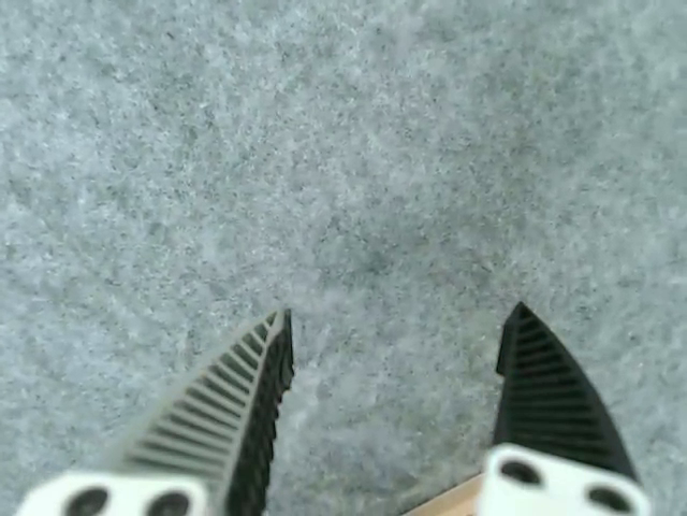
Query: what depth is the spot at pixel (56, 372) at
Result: ~17.3 centimeters
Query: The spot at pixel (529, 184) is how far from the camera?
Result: ~18.5 centimeters
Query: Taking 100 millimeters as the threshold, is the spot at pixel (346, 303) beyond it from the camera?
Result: yes
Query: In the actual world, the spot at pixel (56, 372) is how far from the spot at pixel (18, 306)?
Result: ~2.7 centimeters
